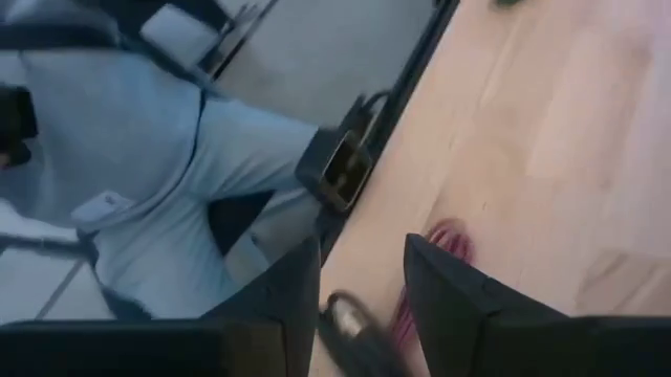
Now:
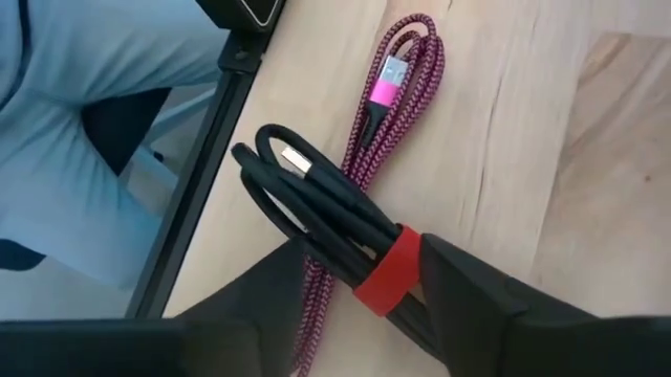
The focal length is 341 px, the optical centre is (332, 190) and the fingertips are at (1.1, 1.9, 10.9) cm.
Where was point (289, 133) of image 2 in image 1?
[355, 297]
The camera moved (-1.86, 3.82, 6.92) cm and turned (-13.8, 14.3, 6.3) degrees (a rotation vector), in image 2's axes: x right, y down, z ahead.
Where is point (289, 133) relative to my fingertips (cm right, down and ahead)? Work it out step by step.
In image 1: (355, 297)
Lens distortion: small
Without the rotation = (355, 297) rotated by (13.8, -14.3, -6.3) degrees = (277, 214)
Shift in y = 214 - 133 = 81 px
Pixels from centre = 214 - 190 = 24 px
Depth = (focal length * move down - pixels from centre * move ahead) / shift = (341 * 3.82 - 24 * 6.92) / 81 = (1302.62 - 166.08) / 81 = 1136.54 / 81 = 14.0 cm
Right of the camera = (x - centre x) * depth / focal length = (289 - 332) * 14.0 / 341 = -1.8 cm
Down from the camera = (y - centre y) * depth / focal length = (133 - 190) * 14.0 / 341 = -2.3 cm
From the fingertips = (right, down, depth) - fingertips = (-1.8, -2.3, 14.0) - (1.1, 1.9, 10.9) = (-2.9, -4.2, 3.1) cm
Between the fingers? no
